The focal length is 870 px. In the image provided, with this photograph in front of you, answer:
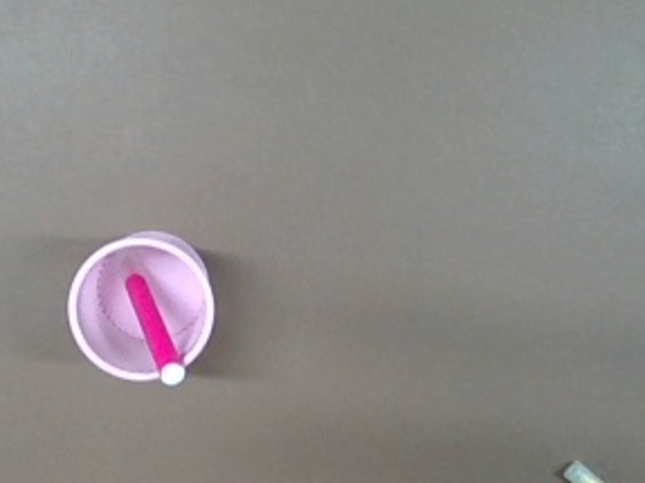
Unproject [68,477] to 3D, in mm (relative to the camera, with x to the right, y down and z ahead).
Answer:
(-192, 178, 629)

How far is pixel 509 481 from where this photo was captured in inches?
26.30

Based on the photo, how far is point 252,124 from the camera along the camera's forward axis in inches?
24.46

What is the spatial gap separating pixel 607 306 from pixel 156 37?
0.376 meters

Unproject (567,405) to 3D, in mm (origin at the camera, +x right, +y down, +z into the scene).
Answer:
(179, 122, 667)

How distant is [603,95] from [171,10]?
0.998ft

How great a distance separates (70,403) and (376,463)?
9.21 inches

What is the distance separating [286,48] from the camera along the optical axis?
0.619 meters

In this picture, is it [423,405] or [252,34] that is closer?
[252,34]

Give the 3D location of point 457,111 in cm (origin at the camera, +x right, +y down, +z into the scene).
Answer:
(9.1, -8.9, 63.7)

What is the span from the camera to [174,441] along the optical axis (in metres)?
0.636

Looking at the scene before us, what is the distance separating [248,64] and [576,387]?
335mm

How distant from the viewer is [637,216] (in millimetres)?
660

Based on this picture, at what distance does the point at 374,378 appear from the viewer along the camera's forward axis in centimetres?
64.9

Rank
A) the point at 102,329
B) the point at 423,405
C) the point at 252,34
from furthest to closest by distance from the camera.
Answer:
1. the point at 423,405
2. the point at 252,34
3. the point at 102,329

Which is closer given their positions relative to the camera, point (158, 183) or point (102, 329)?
point (102, 329)

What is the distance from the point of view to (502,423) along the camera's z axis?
663 millimetres

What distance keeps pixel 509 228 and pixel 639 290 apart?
10.6cm

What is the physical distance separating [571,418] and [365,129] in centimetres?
26.4

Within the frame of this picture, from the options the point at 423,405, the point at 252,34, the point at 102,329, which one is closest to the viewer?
the point at 102,329

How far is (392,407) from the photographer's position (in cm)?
65.2

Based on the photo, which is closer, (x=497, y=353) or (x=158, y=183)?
(x=158, y=183)

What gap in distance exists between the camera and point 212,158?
24.41 inches
